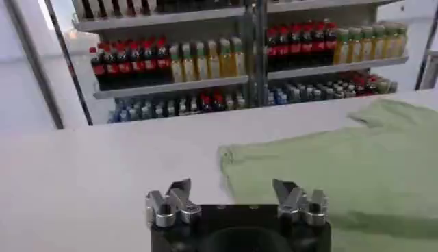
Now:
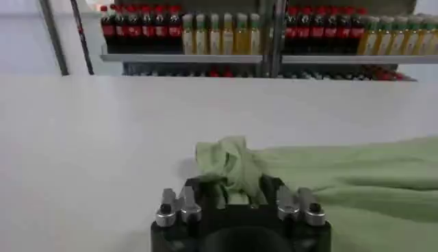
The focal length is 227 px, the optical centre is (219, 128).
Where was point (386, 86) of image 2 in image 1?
[366, 101]
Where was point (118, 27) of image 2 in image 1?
[108, 66]
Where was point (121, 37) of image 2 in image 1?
[112, 74]
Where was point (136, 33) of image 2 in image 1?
[127, 70]
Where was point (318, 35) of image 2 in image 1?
[296, 51]
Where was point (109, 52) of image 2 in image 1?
[101, 90]
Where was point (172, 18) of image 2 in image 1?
[160, 50]
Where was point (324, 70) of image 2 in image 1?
[306, 80]
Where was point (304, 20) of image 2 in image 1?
[282, 40]
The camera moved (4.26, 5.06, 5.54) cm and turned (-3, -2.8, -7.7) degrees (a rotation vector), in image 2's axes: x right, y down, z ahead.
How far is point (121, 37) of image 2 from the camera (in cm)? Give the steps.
Same point in image 1: (112, 74)
Lens distortion: small
With the camera's turn undone = (112, 74) rotated by (3, 2.8, 7.7) degrees = (133, 49)
Parallax in x = 133 − 121 = 12 px
Pixels from centre = 133 − 219 = -86 px
Depth = (focal length × move right − pixels from centre × move ahead) ÷ parallax = (227 × 4.26 − (-86) × 5.54) ÷ 12 = (967.02 − (-476.44)) ÷ 12 = 1443.46 ÷ 12 = 120.3 cm
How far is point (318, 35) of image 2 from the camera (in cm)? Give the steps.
Same point in image 1: (296, 51)
Lens distortion: small
With the camera's turn undone = (296, 51) rotated by (3, 2.8, 7.7) degrees = (321, 48)
Parallax in y = 48 − 35 = 13 px
Pixels from centre = 48 − 128 = -80 px
Depth = (focal length × move down − pixels from centre × move ahead) ÷ parallax = (227 × 5.06 − (-80) × 5.54) ÷ 13 = (1148.62 − (-443.2)) ÷ 13 = 1591.82 ÷ 13 = 122.4 cm
